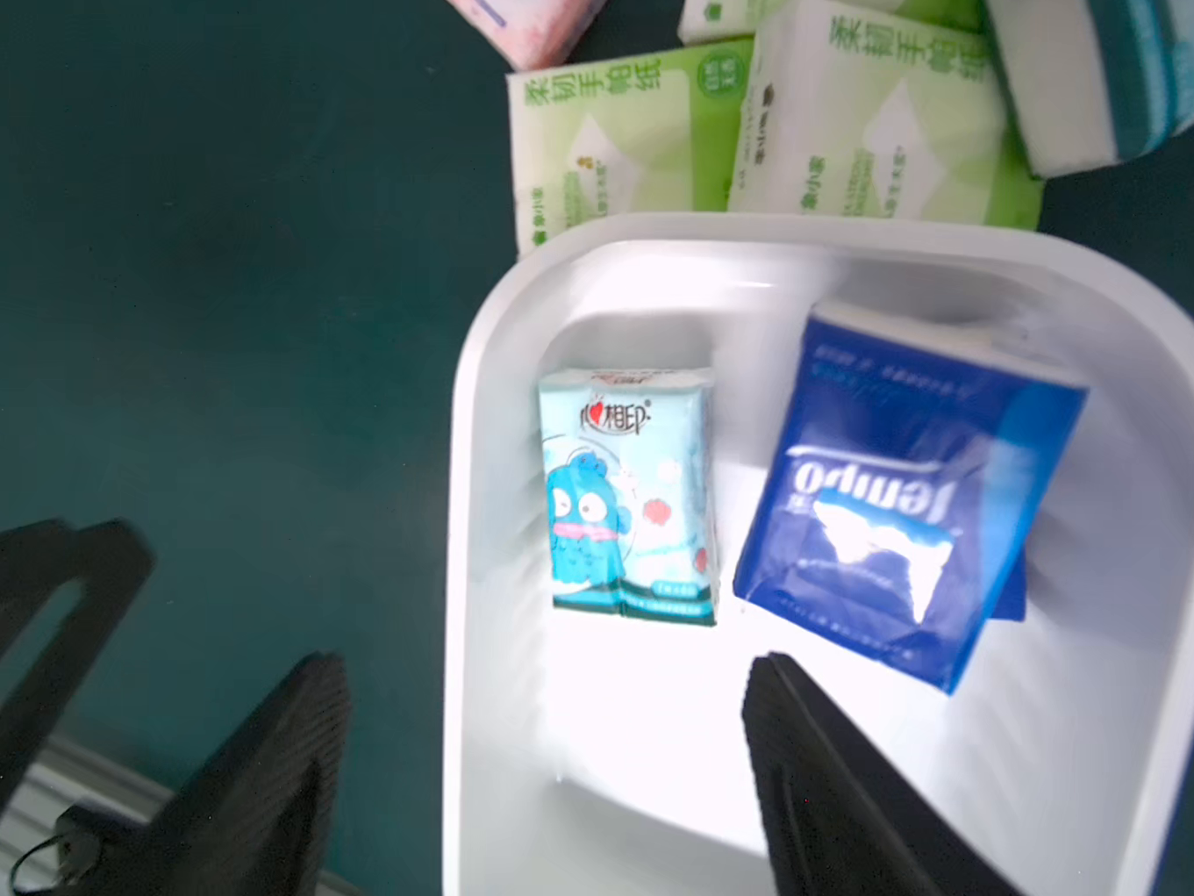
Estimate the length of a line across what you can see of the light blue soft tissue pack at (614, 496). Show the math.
Actual size ≈ 4.8 cm
Edge pixels: (547, 497), (708, 495)
Size in the image = √((708 − 547)² + (497 − 495)²) = 161 px
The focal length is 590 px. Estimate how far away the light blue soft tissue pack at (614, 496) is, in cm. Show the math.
Depth = focal length × actual size ÷ size in the image = 590 × 4.8 ÷ 161 = 17.6 cm
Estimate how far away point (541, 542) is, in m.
0.213
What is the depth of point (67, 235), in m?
0.281
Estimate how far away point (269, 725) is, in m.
0.074
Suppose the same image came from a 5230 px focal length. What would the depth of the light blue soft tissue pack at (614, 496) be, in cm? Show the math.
Depth = focal length × actual size ÷ size in the image = 5230 × 4.8 ÷ 161 = 155.9 cm
